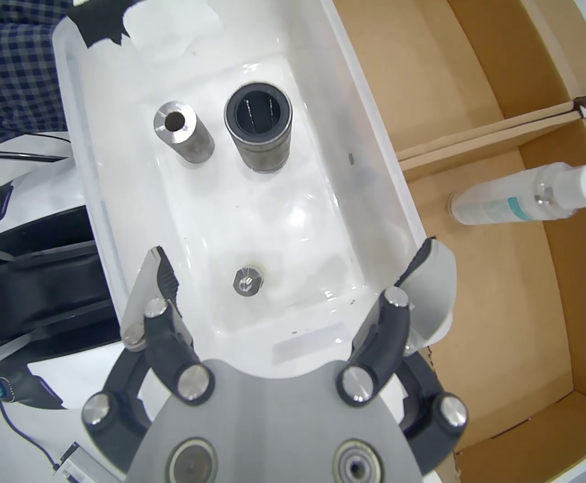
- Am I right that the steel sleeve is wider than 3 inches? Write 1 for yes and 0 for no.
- 0
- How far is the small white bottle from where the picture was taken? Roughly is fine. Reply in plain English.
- About 6 inches from the camera.
